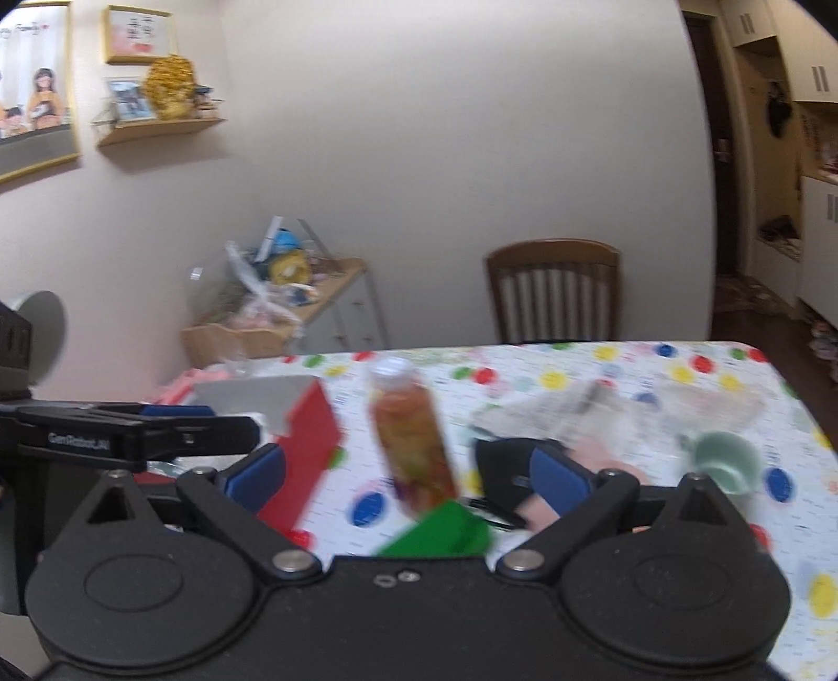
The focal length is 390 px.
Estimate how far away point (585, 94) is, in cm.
91.8
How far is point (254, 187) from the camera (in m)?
1.30
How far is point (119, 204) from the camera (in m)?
0.75
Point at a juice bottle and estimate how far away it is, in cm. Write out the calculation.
Position in the image: (403, 407)
Opposite edges: (380, 444), (438, 426)
Size in the image = √((438 − 380)² + (444 − 426)²) = 61 px
True size ≈ 5.6 cm
Distance = focal length × true size ÷ size in the image = 390 × 5.6 ÷ 61 = 35.8 cm
